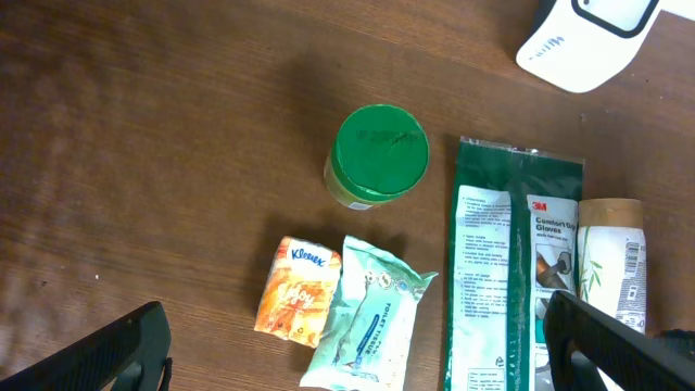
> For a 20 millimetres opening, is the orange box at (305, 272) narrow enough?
No.
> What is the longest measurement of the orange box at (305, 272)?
Around 75 millimetres.
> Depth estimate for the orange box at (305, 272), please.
Around 276 millimetres.
